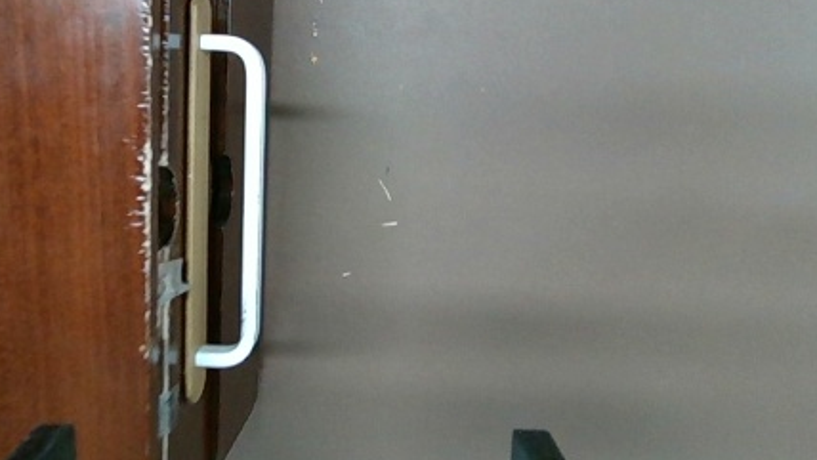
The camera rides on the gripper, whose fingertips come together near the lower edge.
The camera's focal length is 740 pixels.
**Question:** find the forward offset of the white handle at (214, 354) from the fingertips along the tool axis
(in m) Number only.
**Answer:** 0.201

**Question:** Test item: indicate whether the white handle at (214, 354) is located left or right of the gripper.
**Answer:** left

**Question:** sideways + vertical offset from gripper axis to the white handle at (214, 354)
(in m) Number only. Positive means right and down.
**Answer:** -0.053, 0.049

